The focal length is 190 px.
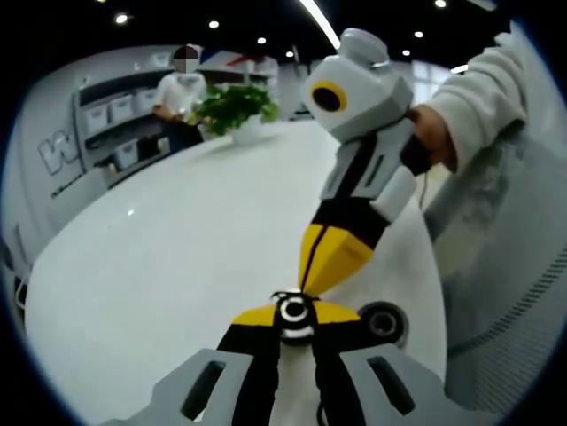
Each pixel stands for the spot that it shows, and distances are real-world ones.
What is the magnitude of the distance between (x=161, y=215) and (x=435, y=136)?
1.394ft

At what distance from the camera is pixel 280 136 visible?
0.880m

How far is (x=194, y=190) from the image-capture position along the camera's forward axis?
389 millimetres

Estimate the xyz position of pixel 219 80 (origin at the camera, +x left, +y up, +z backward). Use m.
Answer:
(1.261, 2.441, -2.516)

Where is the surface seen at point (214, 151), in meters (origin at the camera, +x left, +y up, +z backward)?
(0.345, 0.305, -0.776)

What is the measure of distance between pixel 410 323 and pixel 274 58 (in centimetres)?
561.3

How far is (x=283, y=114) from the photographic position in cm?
468.5

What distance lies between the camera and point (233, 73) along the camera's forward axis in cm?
240.7

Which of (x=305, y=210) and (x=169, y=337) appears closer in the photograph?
(x=169, y=337)

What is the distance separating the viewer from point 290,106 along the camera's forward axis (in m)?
4.525

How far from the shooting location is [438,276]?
141 millimetres

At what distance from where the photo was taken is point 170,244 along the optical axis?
0.745ft

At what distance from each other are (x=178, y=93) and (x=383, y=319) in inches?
69.59

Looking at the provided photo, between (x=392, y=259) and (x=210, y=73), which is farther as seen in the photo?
(x=210, y=73)

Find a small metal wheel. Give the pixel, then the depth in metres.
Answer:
(294, 312), 0.123 metres

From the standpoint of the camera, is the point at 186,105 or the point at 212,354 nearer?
the point at 212,354

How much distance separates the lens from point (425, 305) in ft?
0.395

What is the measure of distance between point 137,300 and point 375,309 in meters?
0.235
